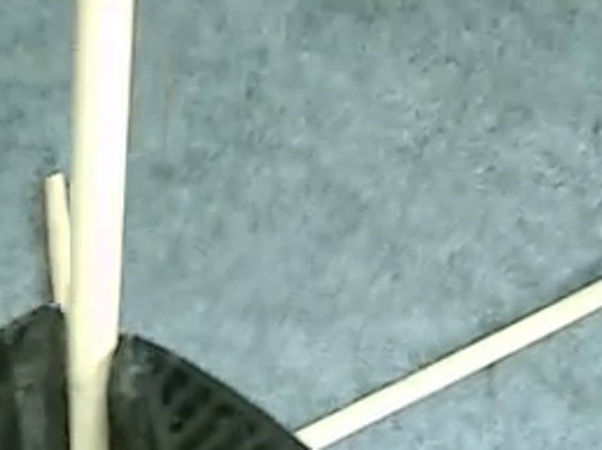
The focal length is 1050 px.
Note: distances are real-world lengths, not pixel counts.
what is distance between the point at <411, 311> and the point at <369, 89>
5.3 centimeters
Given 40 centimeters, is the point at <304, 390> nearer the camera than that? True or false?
True
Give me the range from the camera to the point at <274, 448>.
10.5 centimeters
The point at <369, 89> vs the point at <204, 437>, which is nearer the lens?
The point at <204, 437>
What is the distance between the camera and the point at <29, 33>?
22.5 centimeters
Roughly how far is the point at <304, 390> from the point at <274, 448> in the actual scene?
14.4 centimeters
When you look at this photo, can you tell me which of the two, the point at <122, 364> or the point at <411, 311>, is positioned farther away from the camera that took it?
The point at <411, 311>
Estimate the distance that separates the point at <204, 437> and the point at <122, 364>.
1.8 centimeters
